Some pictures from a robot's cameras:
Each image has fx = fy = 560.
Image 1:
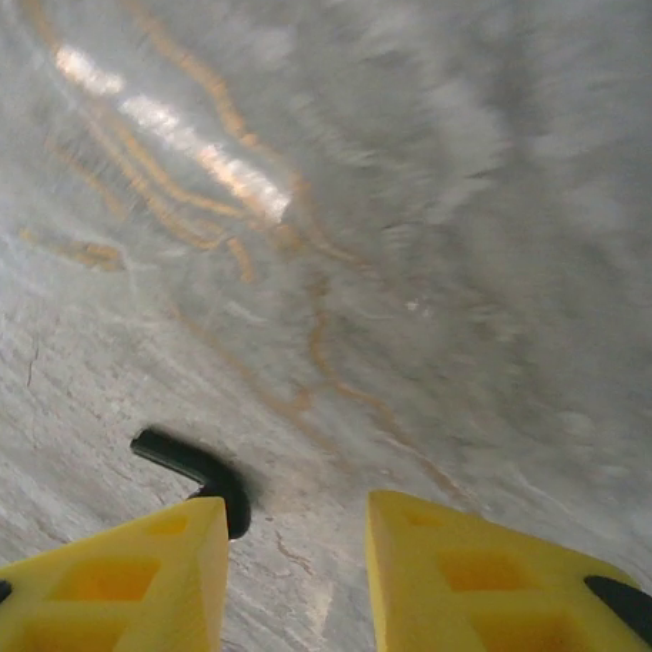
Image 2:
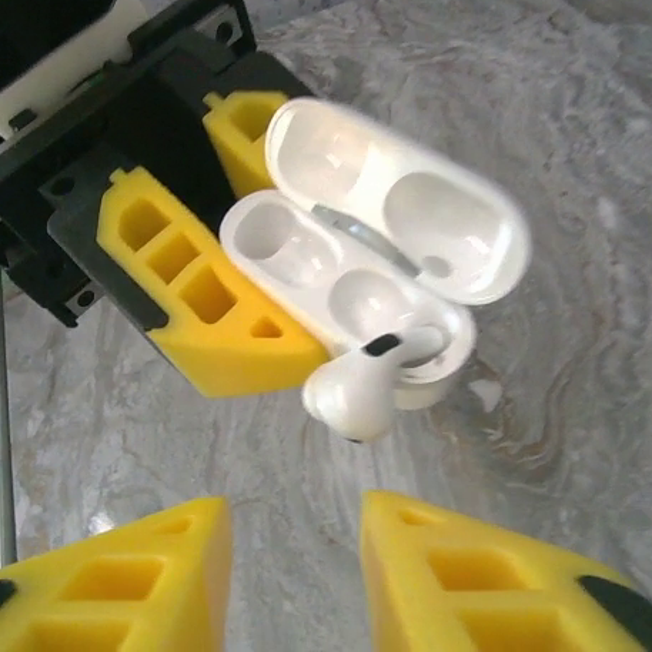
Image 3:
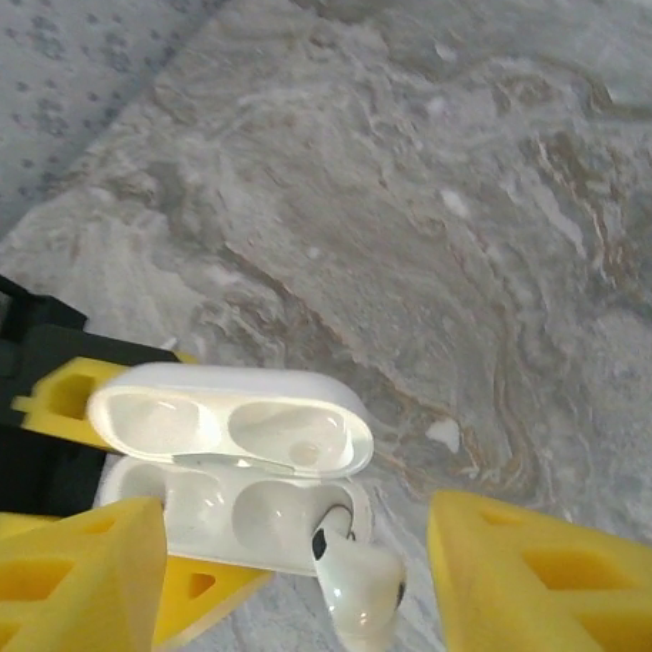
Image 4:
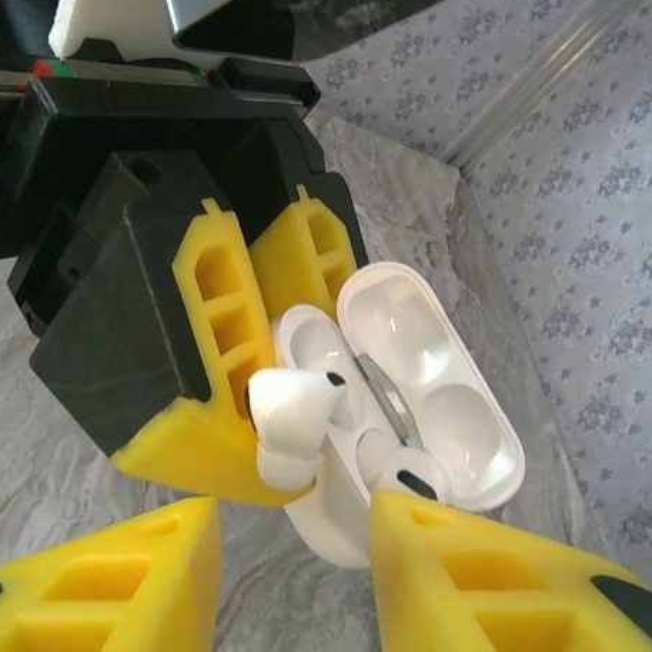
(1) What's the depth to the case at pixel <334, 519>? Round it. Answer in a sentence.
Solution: The depth is 10 cm.
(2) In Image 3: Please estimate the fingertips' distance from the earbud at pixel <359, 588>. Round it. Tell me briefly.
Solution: Around 2 cm, I'd say.
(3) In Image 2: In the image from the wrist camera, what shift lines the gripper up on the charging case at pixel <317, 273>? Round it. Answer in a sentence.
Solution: The offset is 0 cm right and 3 cm up.
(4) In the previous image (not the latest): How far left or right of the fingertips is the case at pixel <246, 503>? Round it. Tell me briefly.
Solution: 1 cm left.
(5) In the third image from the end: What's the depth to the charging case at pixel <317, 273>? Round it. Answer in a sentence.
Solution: The depth is 11 cm.
